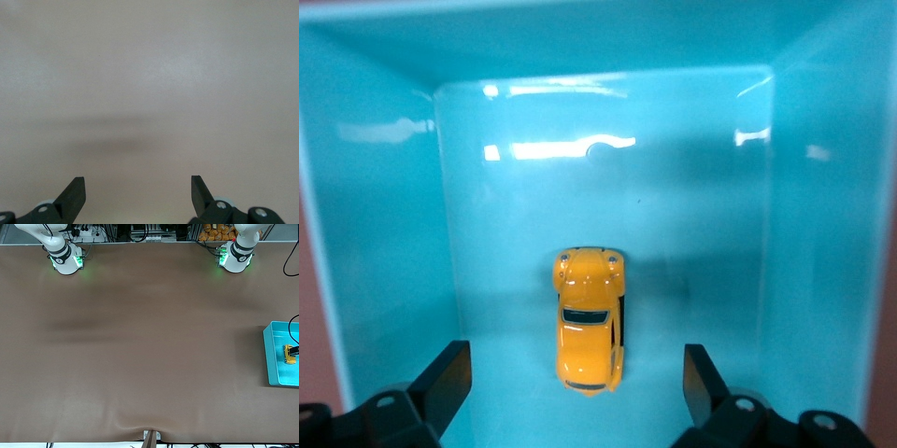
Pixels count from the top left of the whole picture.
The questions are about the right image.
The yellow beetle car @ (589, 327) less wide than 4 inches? Yes.
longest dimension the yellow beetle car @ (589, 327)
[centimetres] 9.6 centimetres.
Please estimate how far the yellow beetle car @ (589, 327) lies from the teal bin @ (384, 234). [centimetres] 12.6 centimetres.
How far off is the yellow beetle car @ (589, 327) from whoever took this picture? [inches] 8.7 inches.
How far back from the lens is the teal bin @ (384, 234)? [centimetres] 19.3 centimetres.
